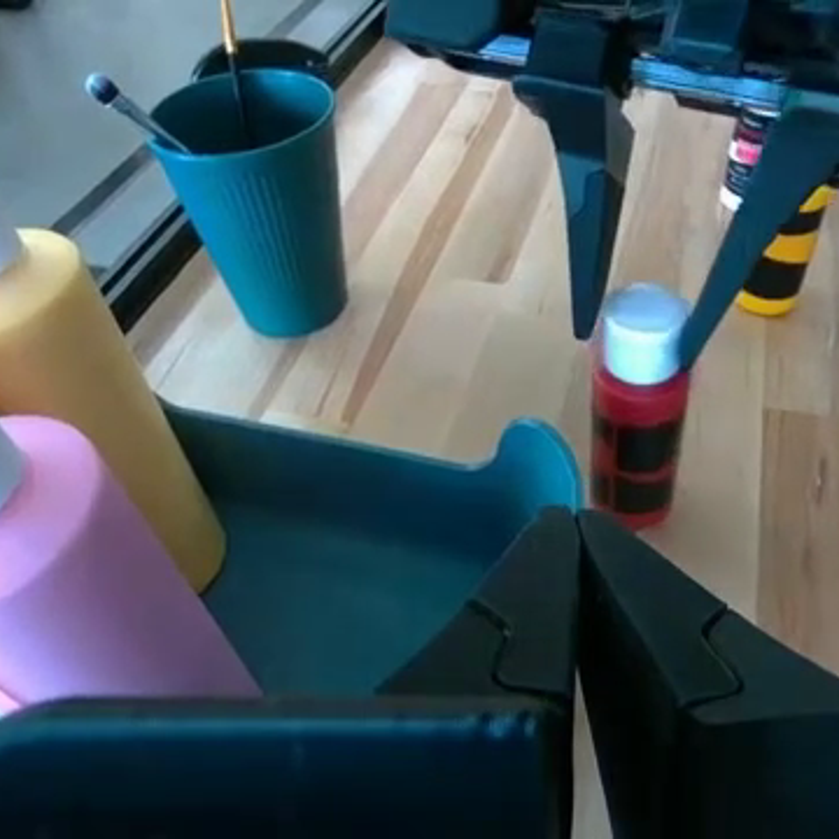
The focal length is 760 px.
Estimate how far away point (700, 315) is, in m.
0.23
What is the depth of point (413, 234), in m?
0.44
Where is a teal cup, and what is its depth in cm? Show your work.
Location: (255, 178)
Opposite edges: (184, 209), (338, 199)
Span in the image = √((338 − 184)² + (209 − 199)²) = 154 px
Actual span ≈ 6.6 cm
Distance from the camera = focal length × actual span / span in the image = 760 × 6.6 / 154 = 32.6 cm
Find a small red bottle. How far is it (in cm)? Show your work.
Location: (637, 369)
Opposite edges: (593, 406), (686, 406)
Span in the image = 686 − 593 = 93 px
Actual span ≈ 3.2 cm
Distance from the camera = focal length × actual span / span in the image = 760 × 3.2 / 93 = 26.2 cm
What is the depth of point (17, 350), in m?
0.18
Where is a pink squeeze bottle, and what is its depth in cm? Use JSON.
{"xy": [1, 567], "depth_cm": 13.5}
